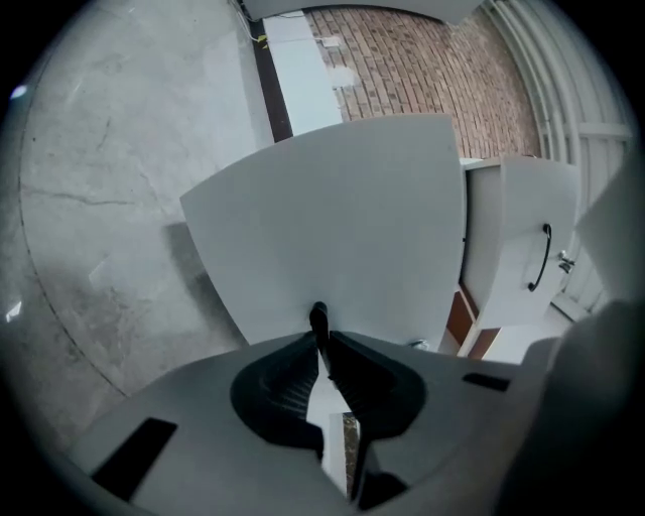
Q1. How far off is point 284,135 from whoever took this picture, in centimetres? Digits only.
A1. 60.9

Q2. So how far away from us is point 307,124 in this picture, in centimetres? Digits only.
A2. 60.1

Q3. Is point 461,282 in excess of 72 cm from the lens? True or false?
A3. false

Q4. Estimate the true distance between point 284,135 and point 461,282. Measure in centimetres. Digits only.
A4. 90.1

